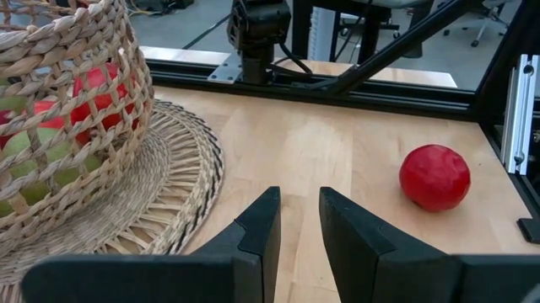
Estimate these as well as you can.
Which thirds line would the basket located at (73, 68) have to cross the centre of the frame to reach: left or right? right
From the camera's view, which side of the red apple located at (434, 172) faces away from the pear located at (35, 192), right or left, so a sideways reach there won't hit the pear located at (35, 192)? right
If x increases rightward in the image, is the image x of the red apple located at (434, 172) minus the image x of the pear located at (35, 192) positive or negative? positive
